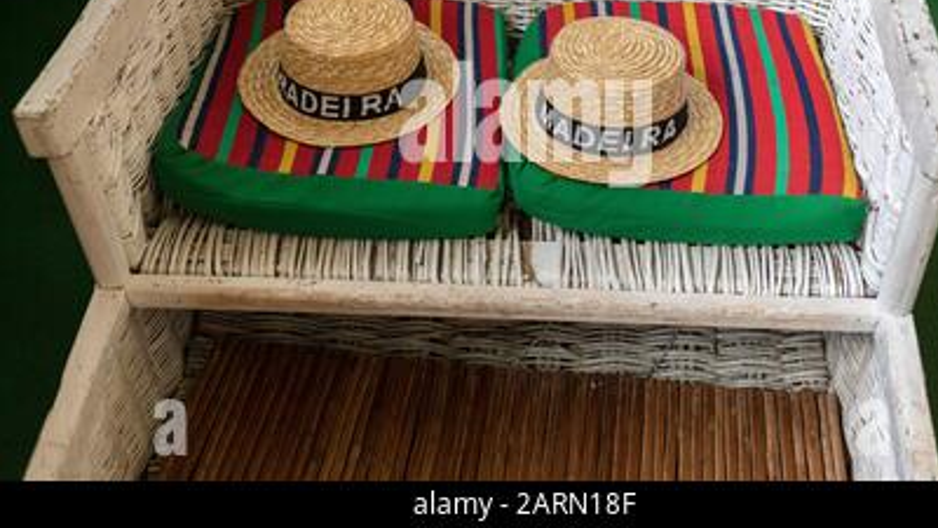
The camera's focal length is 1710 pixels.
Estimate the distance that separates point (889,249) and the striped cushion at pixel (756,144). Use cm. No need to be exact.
The 3D distance between point (889,249) and the striped cushion at pixel (756,144) comes to 25 centimetres.
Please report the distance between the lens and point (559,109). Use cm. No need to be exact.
Seen from the camera, point (559,109) lies at a depth of 230 centimetres.
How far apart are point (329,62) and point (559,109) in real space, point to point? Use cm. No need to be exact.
Point (329,62) and point (559,109) are 32 centimetres apart.
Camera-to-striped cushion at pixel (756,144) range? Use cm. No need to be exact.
Relative to the camera, the striped cushion at pixel (756,144) sits at a depth of 232 centimetres.
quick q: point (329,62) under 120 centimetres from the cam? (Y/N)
N.
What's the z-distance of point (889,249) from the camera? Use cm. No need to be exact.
The camera sees point (889,249) at a depth of 218 centimetres.
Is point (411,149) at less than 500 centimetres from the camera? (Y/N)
Y.
